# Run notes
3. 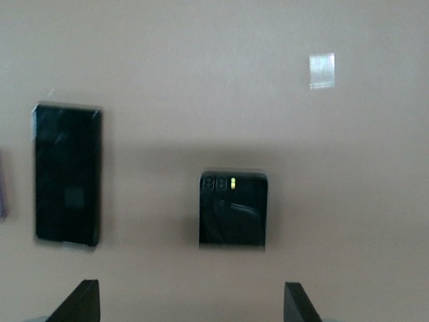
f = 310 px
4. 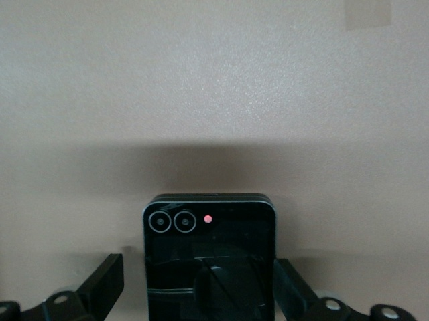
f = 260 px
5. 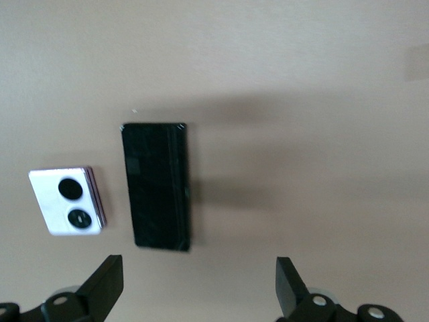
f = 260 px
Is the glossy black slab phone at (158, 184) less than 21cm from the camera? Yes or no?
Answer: no
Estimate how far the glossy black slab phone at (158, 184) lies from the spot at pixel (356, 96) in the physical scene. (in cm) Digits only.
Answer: 22.2
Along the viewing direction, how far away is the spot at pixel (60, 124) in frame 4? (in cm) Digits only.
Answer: 14.5
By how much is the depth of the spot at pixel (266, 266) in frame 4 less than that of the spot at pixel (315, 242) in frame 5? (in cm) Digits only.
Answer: 17.1
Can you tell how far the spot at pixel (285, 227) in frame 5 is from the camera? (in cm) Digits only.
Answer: 30.3
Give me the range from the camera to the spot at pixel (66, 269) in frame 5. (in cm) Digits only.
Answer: 37.3
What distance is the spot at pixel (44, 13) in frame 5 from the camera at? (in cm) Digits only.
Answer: 25.8
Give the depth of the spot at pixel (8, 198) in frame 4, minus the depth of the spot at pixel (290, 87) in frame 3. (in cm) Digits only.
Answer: -16.0
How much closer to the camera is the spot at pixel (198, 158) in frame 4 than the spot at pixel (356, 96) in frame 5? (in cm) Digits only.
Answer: 10.1
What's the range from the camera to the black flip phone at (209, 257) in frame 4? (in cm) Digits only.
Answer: 13.3
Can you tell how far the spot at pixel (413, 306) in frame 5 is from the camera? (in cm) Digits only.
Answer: 31.6
